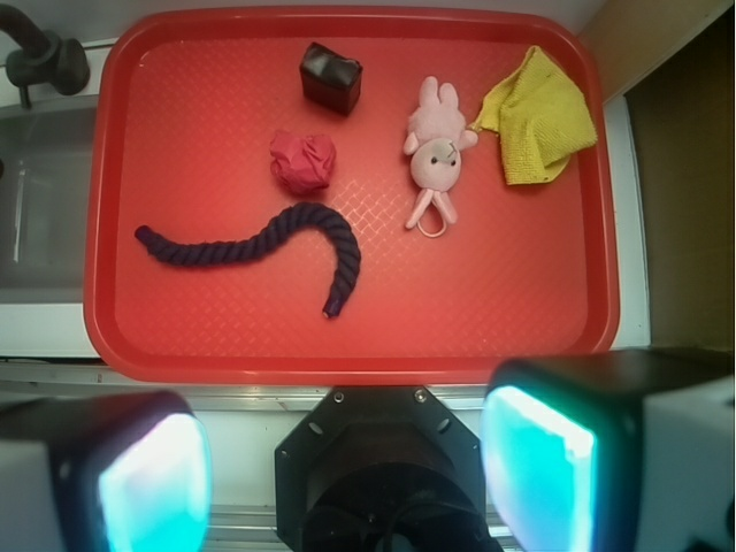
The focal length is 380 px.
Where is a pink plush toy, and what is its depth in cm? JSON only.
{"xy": [435, 152], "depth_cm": 26.2}
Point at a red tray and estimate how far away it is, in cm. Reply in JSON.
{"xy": [346, 366], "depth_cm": 27.6}
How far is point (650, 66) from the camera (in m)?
0.236
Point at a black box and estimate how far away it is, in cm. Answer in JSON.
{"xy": [329, 77], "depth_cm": 25.4}
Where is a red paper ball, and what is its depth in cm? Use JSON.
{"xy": [303, 159], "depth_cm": 25.0}
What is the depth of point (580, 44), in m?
0.294
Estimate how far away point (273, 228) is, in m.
0.275
